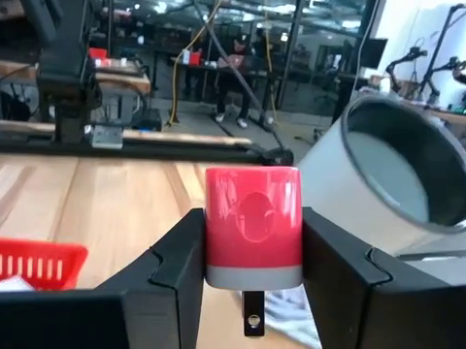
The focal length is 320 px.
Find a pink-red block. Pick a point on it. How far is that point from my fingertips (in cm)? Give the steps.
Where the fingertips would meet: at (257, 225), depth ≈ 10.9 cm
Pink-red block: at (252, 240), depth ≈ 8.4 cm
Forward = object depth − fingertip depth = 8.4 − 10.9 = -2.5 cm
Right of the fingertips ≈ -0.4 cm
Down from the fingertips ≈ 0.0 cm
Distance = √(forward² + right² + down²) = √((-2.5)² + (-0.4)² + 0.0²) = 2.5 cm
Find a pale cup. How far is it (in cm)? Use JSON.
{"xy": [400, 174], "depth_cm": 25.5}
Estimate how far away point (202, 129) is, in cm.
370.6
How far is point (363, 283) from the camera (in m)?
0.061
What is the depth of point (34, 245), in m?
0.229
